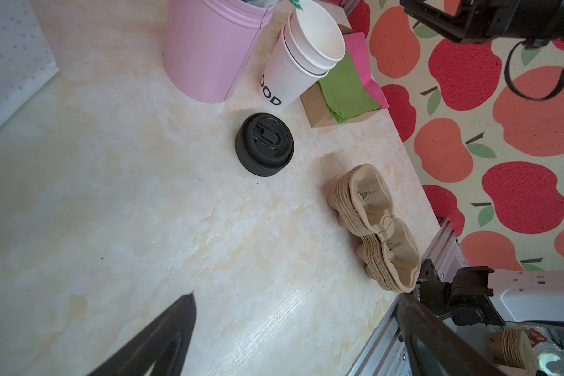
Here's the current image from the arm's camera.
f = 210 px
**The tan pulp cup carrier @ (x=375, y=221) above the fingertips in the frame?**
yes

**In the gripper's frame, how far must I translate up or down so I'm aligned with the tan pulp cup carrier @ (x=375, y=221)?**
13.1 cm down

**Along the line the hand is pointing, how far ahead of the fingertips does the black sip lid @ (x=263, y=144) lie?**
approx. 24.0 cm

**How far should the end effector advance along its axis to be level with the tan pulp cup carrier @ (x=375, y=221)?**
approx. 23.6 cm

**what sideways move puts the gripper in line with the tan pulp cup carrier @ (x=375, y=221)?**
14.1 cm to the right

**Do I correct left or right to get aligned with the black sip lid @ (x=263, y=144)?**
left

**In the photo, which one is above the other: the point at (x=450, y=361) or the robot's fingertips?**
the robot's fingertips

